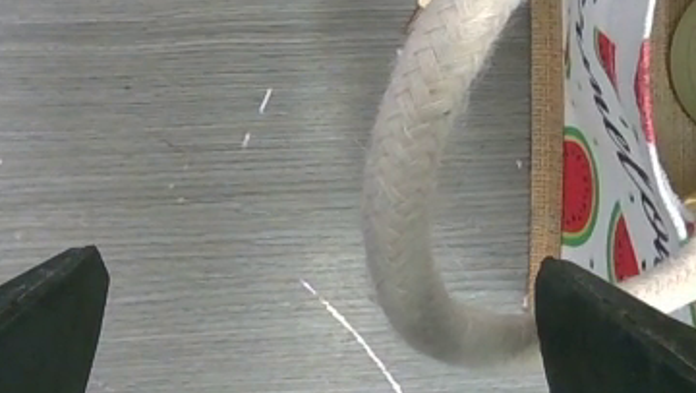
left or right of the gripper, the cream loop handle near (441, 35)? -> Right.
